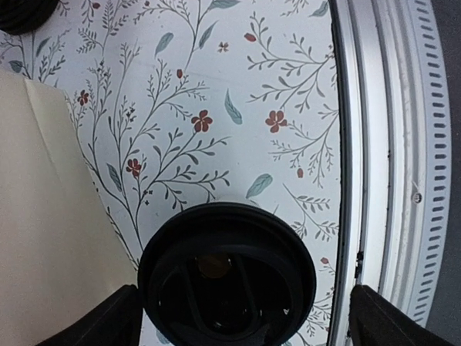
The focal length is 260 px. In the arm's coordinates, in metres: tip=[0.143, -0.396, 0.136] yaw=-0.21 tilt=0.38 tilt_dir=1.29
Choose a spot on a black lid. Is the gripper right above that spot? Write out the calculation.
Black lid: at (227, 273)
Going straight down, the gripper lands at: (244, 288)
Offset right in the image ≈ -0.008 m
Offset up in the image ≈ 0.008 m
Image right, in the arm's axes = (cos(yaw), sin(yaw)) = (cos(-0.21), sin(-0.21)) = (0.978, -0.208)
Image up, in the arm's axes = (-sin(yaw), cos(yaw)) = (0.208, 0.978)
Move = offset right * image right + offset up * image up = -0.008 * (0.978, -0.208) + 0.008 * (0.208, 0.978) = (-0.006, 0.009) m
Goal = tip + move = (0.143, -0.396) + (-0.006, 0.009) = (0.137, -0.387) m
Length of the move = sqrt((-0.006)^2 + 0.009^2) = 0.011 m
Lined up (within 0.02 m)? 0.011 < 0.02, so yes
